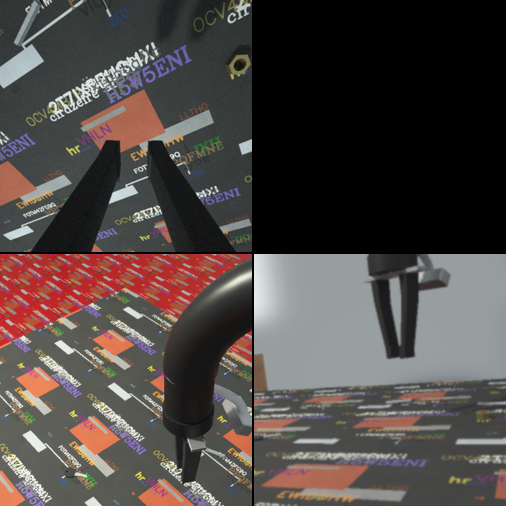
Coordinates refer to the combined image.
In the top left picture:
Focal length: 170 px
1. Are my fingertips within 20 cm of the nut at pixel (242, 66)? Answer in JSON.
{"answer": true}
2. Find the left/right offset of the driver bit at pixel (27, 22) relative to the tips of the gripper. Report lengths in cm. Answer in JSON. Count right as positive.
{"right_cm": -10.7}
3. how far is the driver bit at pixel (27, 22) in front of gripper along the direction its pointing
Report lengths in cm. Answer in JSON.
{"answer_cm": 9.3}
